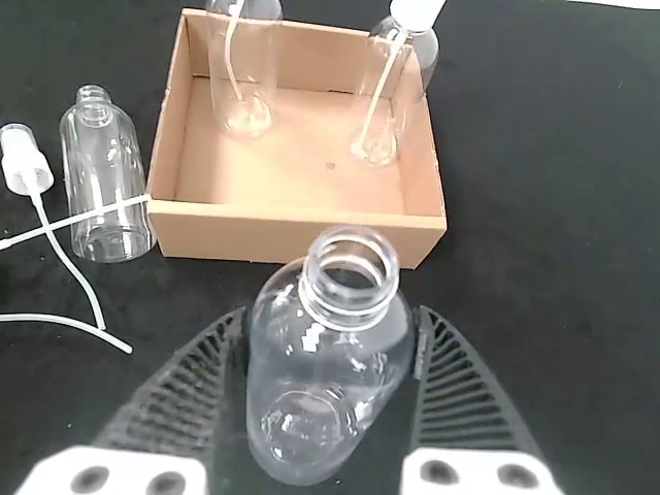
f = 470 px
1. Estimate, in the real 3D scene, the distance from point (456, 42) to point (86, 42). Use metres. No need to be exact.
0.27 metres.
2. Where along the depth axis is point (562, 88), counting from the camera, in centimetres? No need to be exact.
36 centimetres.
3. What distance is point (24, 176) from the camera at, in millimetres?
267 millimetres.
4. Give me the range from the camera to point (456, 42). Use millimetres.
370 millimetres.
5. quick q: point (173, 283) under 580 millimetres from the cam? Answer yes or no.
Yes.
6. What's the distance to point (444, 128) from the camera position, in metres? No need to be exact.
0.33 metres.
